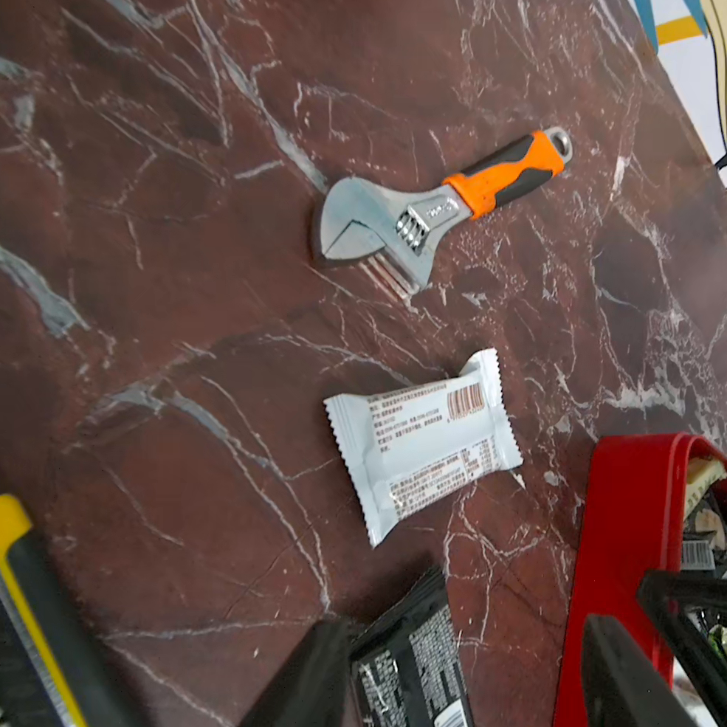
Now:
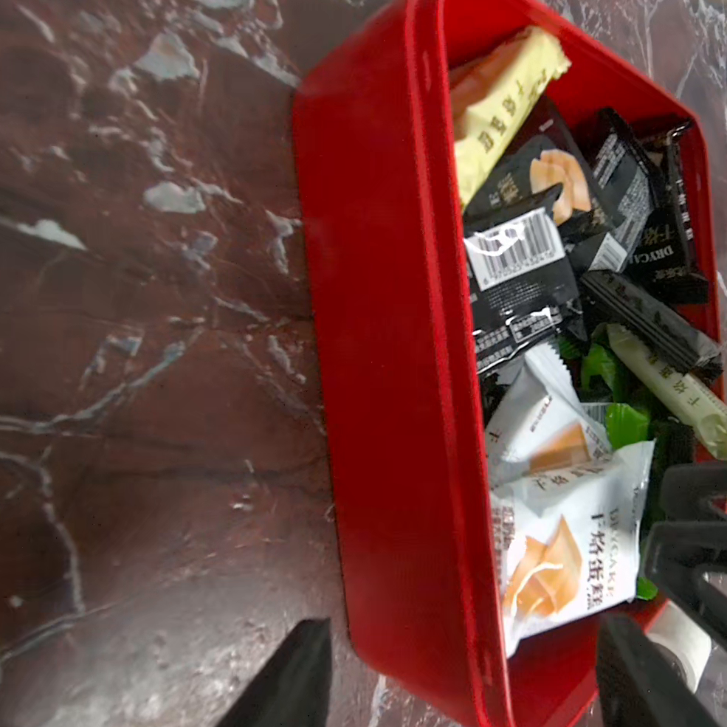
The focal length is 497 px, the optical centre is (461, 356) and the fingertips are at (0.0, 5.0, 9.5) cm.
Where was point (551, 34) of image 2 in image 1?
[721, 461]
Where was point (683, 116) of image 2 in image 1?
out of view
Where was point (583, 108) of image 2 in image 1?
[724, 489]
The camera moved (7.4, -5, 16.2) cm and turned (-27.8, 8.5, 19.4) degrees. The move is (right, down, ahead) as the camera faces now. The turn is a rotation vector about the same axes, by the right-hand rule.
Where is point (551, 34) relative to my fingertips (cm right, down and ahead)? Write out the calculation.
Same point in image 1: (721, 461)
Lens distortion: small, but non-square pixels can throw off triangulation
Estimated depth ≈ 14.8 cm
Right of the camera ≈ 2.7 cm
Down from the camera ≈ -9.0 cm
Offset = (right, down, depth) - fingertips = (2.7, -9.0, 14.8) - (0.0, 5.0, 9.5) = (2.7, -14.0, 5.3) cm
Between the fingers? no
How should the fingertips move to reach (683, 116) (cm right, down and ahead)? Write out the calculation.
Same point in image 1: out of view, so can't triangulate
Estimated depth ≈ 22.5 cm
Right of the camera ≈ 10.0 cm
Down from the camera ≈ -10.2 cm
Offset = (right, down, depth) - fingertips = (10.0, -10.2, 22.5) - (0.0, 5.0, 9.5) = (10.0, -15.2, 13.0) cm
Between the fingers? no
